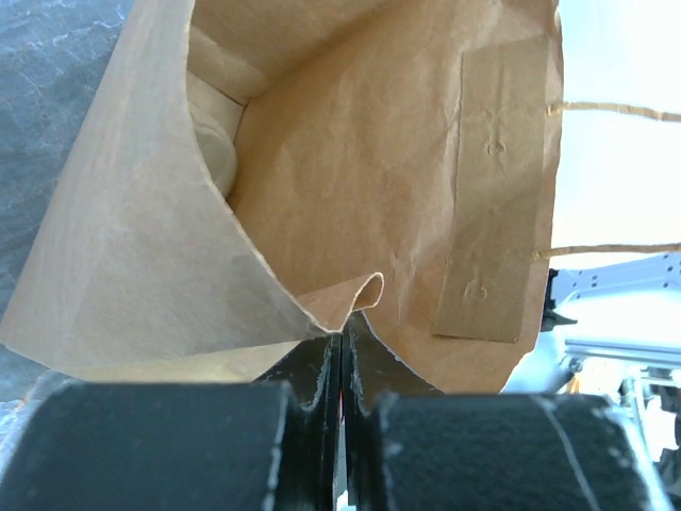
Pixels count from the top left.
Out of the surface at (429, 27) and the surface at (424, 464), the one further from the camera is the surface at (429, 27).
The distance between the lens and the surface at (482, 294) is 0.172m.
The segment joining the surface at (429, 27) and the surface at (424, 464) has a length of 0.263m.
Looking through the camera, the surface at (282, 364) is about 0.089m away.
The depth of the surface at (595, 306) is 0.553m.
